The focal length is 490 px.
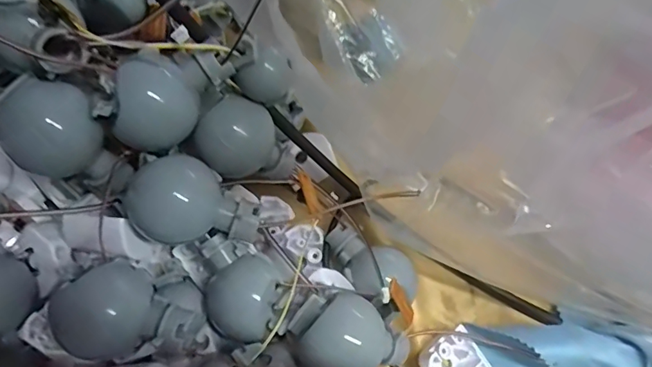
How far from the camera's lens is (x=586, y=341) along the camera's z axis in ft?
0.740

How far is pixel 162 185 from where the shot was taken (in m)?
0.193

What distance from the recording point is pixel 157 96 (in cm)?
18.9

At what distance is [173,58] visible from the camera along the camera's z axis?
19.2 cm

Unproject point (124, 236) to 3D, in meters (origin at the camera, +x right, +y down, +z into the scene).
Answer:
(-0.083, 0.022, 0.200)

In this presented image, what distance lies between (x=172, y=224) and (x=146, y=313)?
0.035 m

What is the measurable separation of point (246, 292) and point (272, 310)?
0.013 meters

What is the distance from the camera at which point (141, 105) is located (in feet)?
0.609

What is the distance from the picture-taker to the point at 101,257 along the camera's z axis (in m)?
0.188

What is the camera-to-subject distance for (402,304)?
0.696ft

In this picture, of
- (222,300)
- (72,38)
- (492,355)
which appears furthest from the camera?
(492,355)

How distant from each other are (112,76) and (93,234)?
63 millimetres

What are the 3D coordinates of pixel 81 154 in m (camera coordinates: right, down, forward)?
(-0.100, -0.012, 0.198)

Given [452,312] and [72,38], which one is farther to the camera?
[452,312]

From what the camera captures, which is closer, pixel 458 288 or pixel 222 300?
pixel 222 300

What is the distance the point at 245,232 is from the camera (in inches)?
7.92

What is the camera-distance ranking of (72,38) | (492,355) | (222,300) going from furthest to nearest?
(492,355), (222,300), (72,38)

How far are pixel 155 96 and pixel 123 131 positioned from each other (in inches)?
0.72

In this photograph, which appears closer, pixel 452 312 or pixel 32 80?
pixel 32 80

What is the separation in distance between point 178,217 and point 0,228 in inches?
3.65

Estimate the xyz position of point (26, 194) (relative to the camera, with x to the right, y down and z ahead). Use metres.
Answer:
(-0.145, 0.005, 0.234)

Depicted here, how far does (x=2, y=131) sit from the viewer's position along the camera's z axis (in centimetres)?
19.1

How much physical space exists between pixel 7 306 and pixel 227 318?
8.5cm
